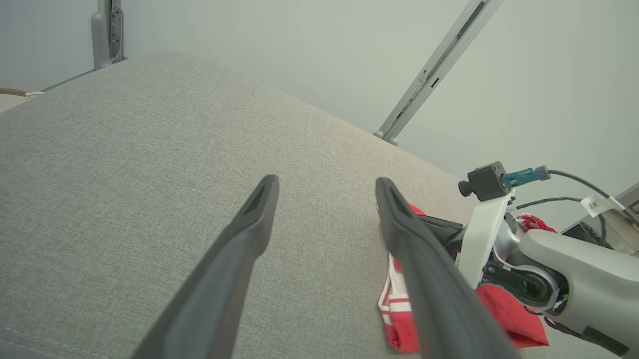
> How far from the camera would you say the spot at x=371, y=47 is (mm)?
Approximately 764 millimeters.
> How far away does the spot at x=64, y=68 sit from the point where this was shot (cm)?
Approximately 61.2 centimeters.
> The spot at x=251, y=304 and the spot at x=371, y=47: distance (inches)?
Approximately 30.9 inches.
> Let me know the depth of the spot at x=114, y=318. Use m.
Approximately 0.167 meters.
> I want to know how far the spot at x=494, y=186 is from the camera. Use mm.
Approximately 235 millimeters.
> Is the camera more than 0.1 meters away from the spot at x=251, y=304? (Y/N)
Y.
